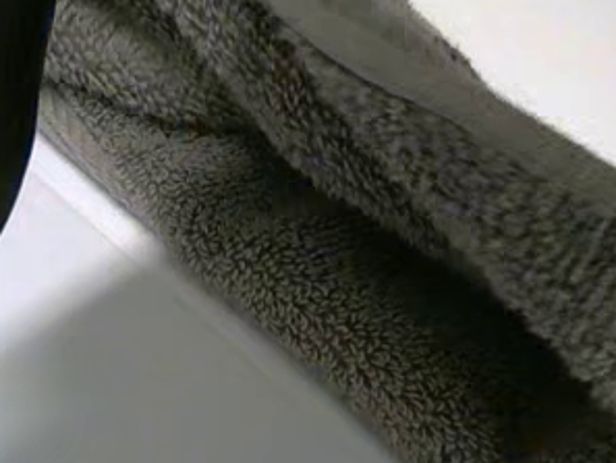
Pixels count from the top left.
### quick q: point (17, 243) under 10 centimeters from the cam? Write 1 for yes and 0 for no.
0

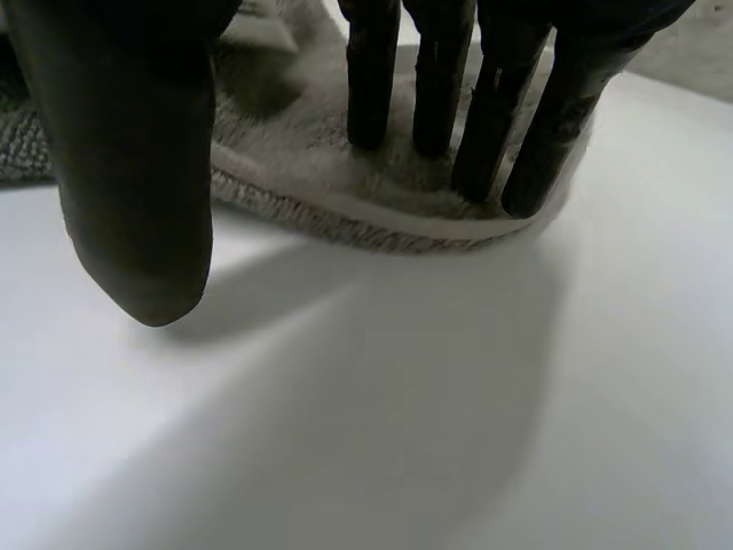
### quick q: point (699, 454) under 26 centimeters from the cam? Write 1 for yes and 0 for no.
1

